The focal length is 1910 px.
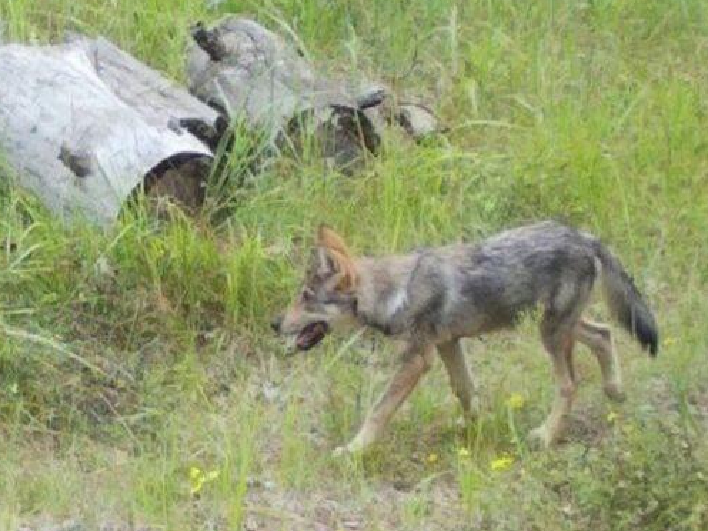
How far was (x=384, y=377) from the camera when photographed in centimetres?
718

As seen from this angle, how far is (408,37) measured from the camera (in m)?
9.29

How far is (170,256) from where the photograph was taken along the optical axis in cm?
732

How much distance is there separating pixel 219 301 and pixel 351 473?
1.16 meters

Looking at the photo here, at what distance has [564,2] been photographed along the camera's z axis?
9.64m

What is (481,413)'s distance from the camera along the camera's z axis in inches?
269

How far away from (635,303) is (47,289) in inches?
86.0

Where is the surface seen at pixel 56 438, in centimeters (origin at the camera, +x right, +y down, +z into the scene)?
(-105, 61, 675)

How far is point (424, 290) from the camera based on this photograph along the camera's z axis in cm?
664

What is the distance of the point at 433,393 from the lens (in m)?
7.07

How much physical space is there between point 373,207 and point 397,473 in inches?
69.9

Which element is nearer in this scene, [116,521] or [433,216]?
[116,521]

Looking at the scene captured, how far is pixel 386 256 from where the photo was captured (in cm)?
730

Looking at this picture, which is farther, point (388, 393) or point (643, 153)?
point (643, 153)

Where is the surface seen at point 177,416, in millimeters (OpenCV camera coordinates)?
(-625, 534, 6784)

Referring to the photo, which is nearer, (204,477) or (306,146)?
(204,477)

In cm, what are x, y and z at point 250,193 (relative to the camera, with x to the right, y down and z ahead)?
(-43, -30, 800)

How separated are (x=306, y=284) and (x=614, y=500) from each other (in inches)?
54.0

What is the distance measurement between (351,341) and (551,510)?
1.61m

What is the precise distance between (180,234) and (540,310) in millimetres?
1466

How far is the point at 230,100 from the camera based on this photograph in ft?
27.7
